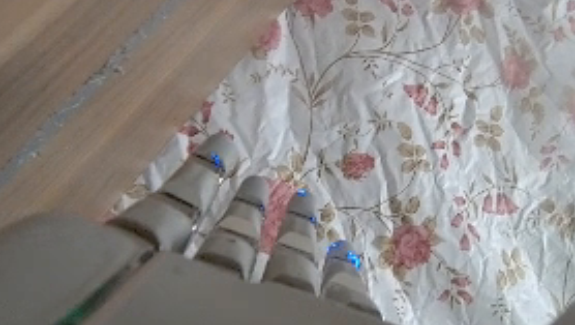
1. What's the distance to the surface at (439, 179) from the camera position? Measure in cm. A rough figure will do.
about 58 cm
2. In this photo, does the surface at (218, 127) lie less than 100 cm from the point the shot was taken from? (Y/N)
Y
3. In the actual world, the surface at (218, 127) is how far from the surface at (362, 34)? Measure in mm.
about 217 mm
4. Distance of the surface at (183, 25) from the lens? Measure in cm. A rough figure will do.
about 34 cm
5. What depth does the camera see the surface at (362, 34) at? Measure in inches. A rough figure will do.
about 24 in
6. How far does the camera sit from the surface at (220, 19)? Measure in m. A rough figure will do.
about 0.40 m
